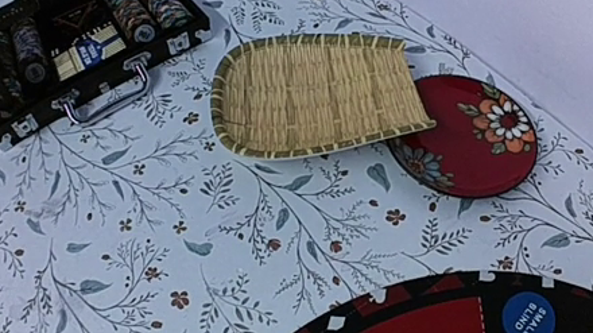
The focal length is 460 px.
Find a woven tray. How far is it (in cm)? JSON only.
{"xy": [290, 95], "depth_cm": 47.8}
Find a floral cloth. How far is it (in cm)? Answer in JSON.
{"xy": [96, 247], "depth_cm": 36.1}
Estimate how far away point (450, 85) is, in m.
0.494
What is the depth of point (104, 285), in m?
0.341
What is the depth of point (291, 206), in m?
0.405
